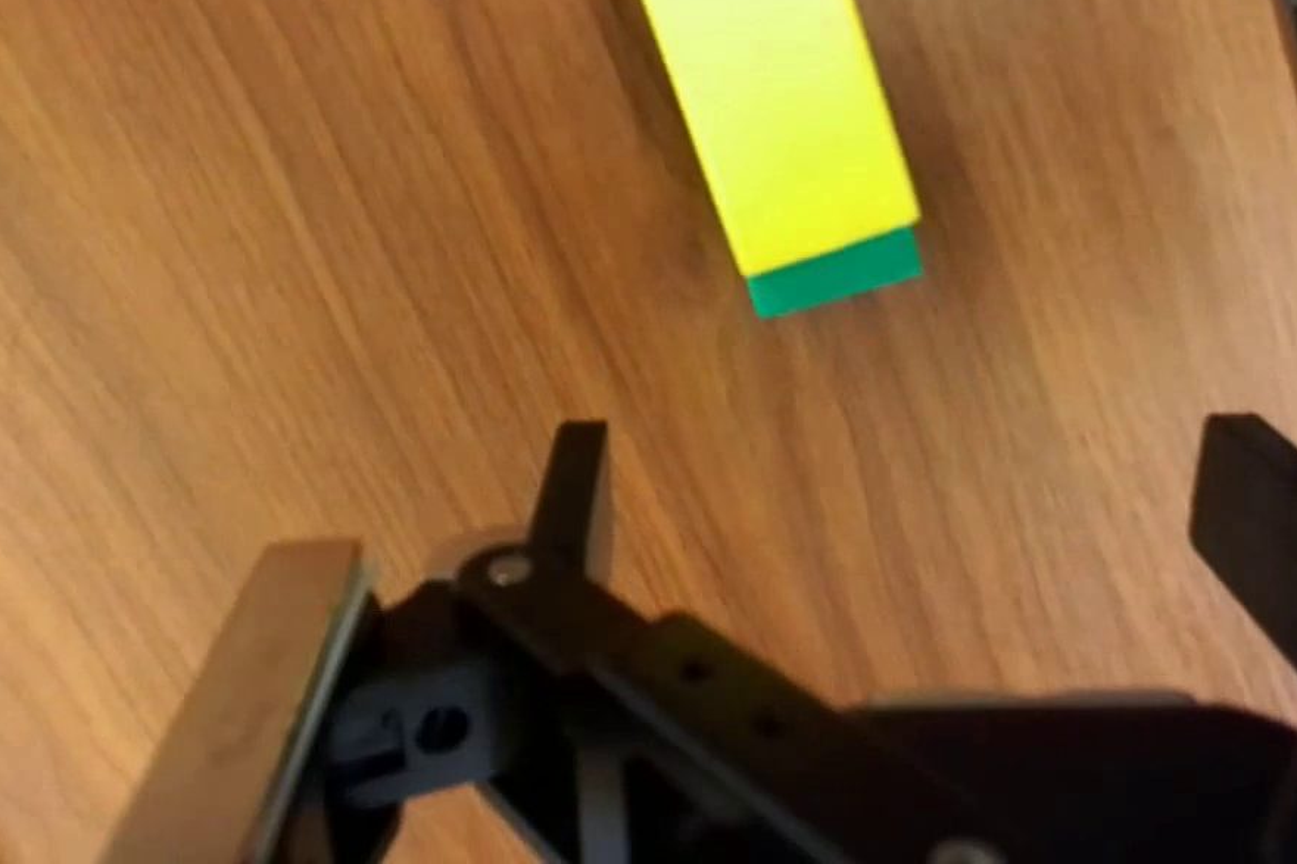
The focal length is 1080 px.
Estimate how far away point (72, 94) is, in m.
0.207
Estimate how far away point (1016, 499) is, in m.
0.230
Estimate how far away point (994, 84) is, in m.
0.207
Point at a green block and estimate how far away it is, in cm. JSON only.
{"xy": [879, 262], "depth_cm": 18.2}
